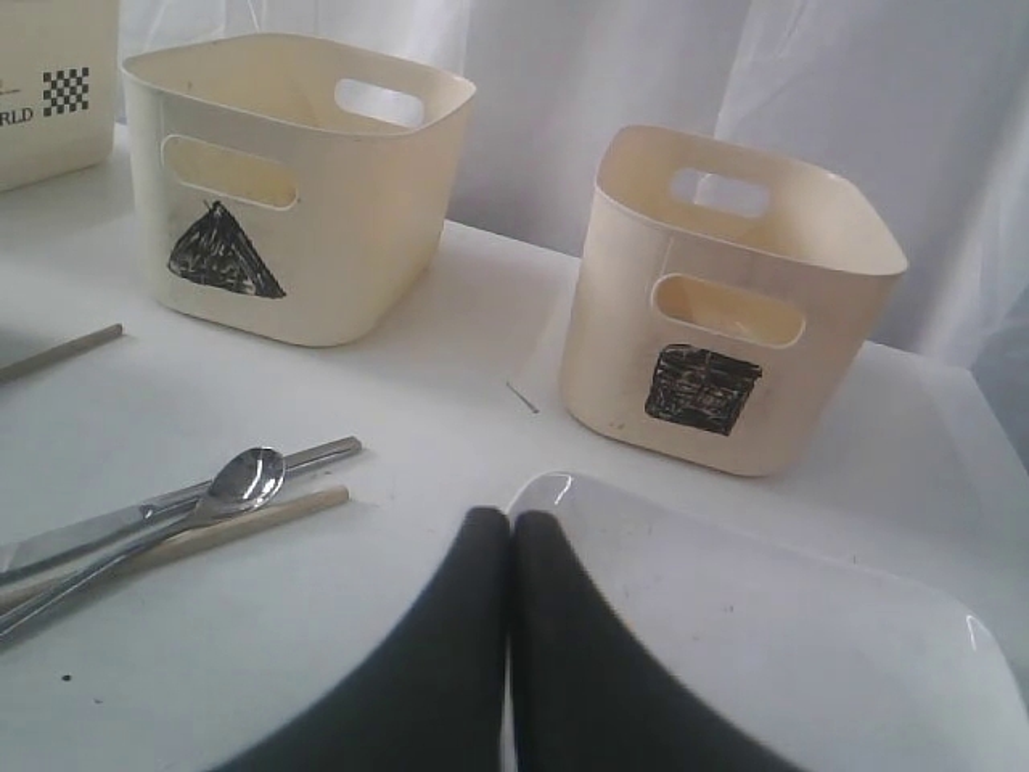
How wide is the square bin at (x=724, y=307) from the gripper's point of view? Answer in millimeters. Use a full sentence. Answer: The square bin at (x=724, y=307) is roughly 150 mm across.
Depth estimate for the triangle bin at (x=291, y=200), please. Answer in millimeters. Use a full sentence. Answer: The range from the camera to the triangle bin at (x=291, y=200) is 476 mm.
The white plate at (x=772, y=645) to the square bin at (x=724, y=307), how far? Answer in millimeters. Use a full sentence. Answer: The 3D distance between the white plate at (x=772, y=645) and the square bin at (x=724, y=307) comes to 178 mm.
